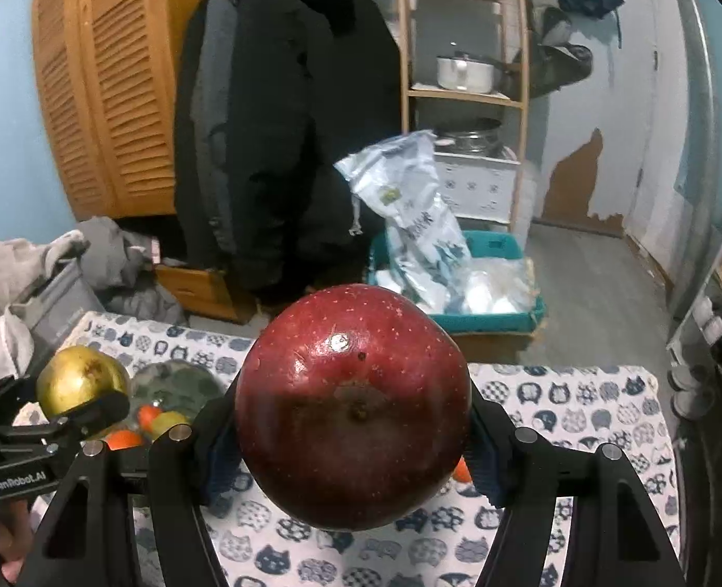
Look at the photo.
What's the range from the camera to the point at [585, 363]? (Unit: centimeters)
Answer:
Around 85.0 centimeters.
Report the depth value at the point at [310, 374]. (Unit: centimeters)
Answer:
Around 7.1 centimeters.
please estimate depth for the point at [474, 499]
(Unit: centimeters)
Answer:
Estimated at 31.2 centimeters.
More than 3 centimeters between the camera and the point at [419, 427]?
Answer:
yes
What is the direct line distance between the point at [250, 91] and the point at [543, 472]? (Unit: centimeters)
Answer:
About 64.7 centimeters, straight-line.
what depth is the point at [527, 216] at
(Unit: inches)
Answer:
It's about 41.7 inches away.
